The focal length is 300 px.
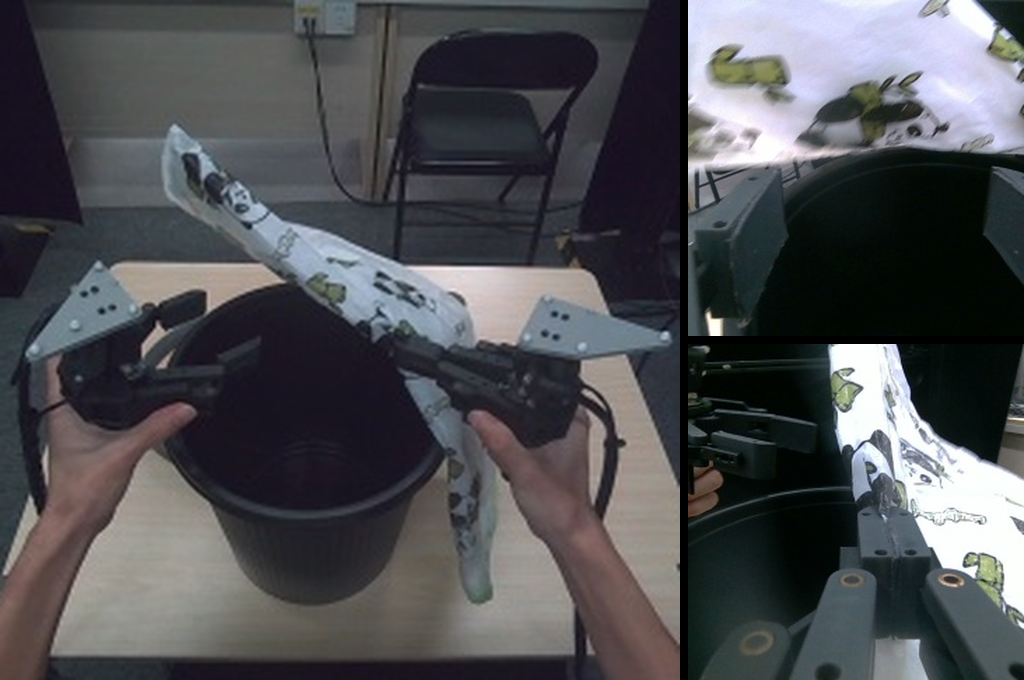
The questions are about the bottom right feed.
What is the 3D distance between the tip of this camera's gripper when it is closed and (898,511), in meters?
0.01

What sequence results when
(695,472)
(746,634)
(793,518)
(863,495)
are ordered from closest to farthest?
(746,634)
(863,495)
(695,472)
(793,518)

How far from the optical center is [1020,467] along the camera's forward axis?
5.324 feet

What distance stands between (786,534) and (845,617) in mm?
238

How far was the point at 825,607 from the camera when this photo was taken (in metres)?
0.06

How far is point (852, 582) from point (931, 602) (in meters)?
0.02

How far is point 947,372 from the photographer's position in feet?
4.81

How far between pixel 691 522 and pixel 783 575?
0.10m

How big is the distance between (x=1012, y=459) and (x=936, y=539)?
1.74 meters

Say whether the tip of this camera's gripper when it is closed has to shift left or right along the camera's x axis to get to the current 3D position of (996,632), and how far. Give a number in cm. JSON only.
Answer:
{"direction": "right", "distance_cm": 1.7}

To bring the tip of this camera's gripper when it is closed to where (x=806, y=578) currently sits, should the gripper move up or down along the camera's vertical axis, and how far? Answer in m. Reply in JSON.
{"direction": "down", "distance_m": 0.059}

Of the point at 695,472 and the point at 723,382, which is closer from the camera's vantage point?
the point at 695,472

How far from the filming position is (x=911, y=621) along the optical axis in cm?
8.6

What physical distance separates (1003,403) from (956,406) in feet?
0.78

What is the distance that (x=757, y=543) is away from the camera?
27.6cm

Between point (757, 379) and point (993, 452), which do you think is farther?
point (993, 452)

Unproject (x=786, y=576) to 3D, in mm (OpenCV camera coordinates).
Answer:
(-68, 64, 298)

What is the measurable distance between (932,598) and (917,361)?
5.579 ft

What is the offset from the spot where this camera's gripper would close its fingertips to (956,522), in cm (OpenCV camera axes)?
(4.2, -0.3, 4.2)

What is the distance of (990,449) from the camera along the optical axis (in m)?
1.40

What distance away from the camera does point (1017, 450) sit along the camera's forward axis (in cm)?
161.3

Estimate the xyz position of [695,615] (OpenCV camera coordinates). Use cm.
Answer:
(-12.5, 8.1, 23.5)

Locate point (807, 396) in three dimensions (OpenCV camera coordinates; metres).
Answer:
(-0.209, -0.500, 1.312)

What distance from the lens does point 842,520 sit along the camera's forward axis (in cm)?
30.5

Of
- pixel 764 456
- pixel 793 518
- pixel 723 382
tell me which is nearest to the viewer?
pixel 764 456

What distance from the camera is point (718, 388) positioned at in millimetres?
1105

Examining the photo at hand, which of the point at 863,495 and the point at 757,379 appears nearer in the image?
the point at 863,495
